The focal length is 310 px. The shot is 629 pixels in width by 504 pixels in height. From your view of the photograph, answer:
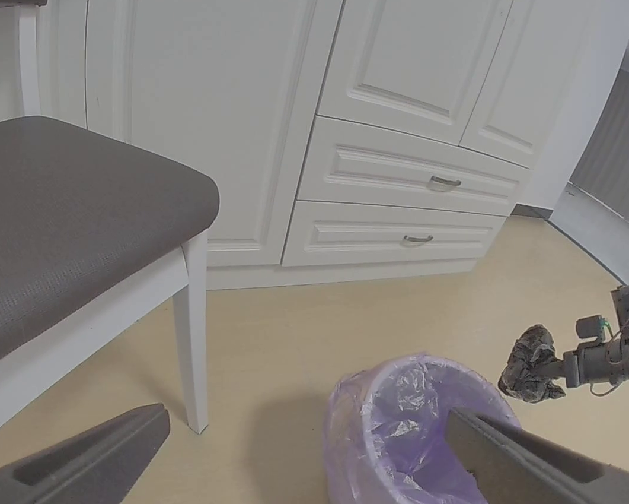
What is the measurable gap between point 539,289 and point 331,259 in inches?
40.83

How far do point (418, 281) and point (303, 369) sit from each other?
0.543m

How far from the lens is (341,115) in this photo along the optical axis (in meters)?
0.568

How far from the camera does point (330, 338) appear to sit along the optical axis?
0.709 meters

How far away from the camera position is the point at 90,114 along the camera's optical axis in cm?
40.3

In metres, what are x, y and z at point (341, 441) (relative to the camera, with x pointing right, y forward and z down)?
(0.031, 0.304, 0.209)

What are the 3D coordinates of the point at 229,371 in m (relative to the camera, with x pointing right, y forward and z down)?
(-0.169, 0.574, 0.237)

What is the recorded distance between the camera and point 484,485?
0.066m

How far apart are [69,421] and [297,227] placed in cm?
60.1

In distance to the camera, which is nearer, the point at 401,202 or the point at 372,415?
the point at 372,415

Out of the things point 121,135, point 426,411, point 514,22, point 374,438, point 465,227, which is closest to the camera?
point 374,438

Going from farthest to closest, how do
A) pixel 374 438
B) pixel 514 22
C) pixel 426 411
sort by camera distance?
1. pixel 514 22
2. pixel 426 411
3. pixel 374 438

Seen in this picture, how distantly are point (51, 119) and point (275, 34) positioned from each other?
0.360 m

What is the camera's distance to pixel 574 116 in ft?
5.276

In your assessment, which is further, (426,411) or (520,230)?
(520,230)

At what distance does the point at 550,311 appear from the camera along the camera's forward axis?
105.2 cm

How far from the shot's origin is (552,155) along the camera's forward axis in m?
1.747

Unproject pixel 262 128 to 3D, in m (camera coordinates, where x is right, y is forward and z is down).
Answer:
(-0.094, 0.533, -0.225)

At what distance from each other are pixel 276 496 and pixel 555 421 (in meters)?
0.728

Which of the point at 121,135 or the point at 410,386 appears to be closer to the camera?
the point at 410,386

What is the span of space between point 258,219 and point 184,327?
1.241ft

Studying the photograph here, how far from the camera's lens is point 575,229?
2.238m

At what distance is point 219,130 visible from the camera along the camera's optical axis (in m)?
0.505
